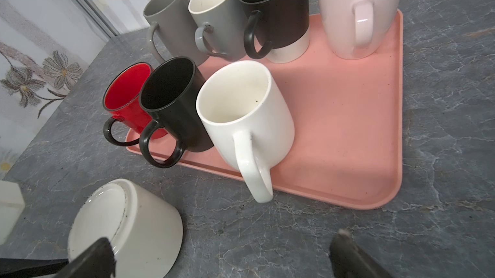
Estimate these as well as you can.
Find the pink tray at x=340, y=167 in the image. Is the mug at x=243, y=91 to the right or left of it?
Left.

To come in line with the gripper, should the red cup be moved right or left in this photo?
Right.

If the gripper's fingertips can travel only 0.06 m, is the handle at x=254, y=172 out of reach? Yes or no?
Yes.

